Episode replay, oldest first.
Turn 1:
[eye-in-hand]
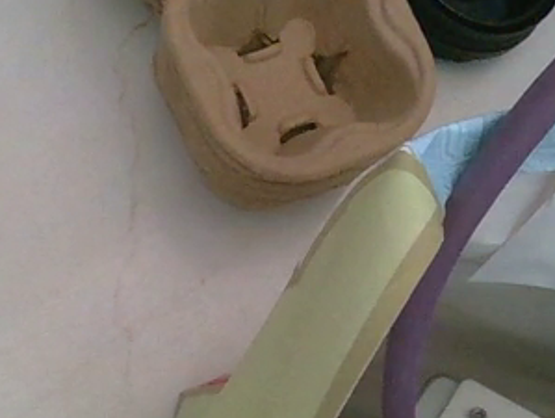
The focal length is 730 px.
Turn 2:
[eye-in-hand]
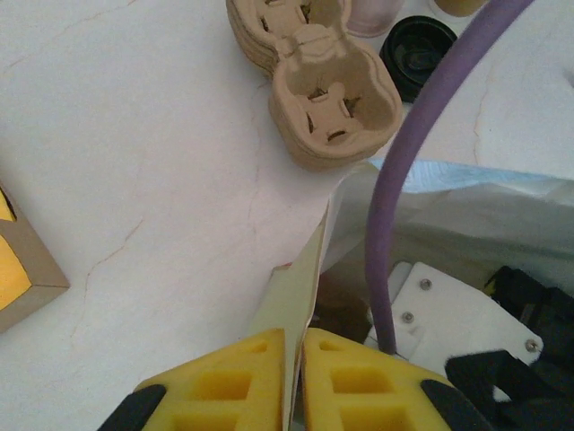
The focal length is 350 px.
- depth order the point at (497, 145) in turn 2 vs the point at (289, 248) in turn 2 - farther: point at (497, 145) in turn 2
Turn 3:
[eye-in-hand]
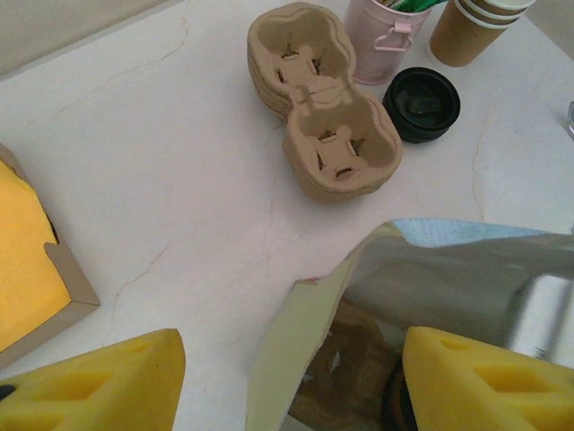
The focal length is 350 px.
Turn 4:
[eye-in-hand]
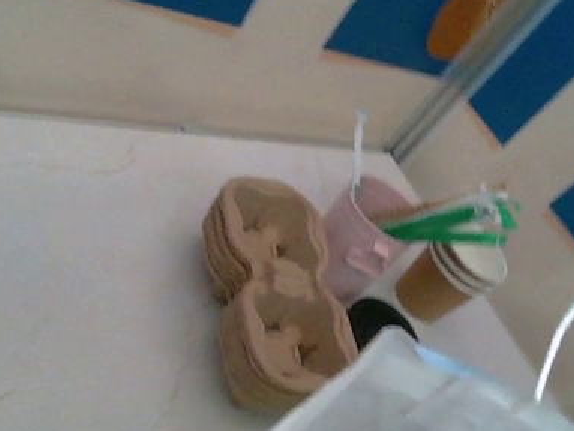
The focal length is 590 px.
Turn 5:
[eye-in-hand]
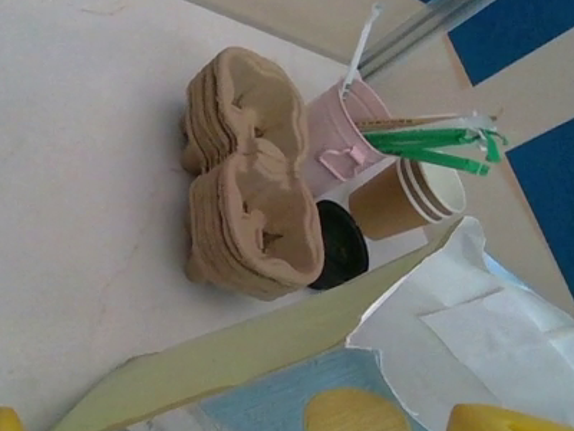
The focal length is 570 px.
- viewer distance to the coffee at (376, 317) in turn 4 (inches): 24
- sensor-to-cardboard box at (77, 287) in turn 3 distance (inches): 13
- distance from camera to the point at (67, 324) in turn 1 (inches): 13
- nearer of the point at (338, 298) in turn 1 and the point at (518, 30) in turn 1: point at (338, 298) in turn 1
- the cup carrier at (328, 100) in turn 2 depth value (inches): 14
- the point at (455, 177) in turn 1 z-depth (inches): 4
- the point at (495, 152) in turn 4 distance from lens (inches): 35
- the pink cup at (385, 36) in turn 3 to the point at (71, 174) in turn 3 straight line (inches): 15
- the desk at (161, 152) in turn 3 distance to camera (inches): 16
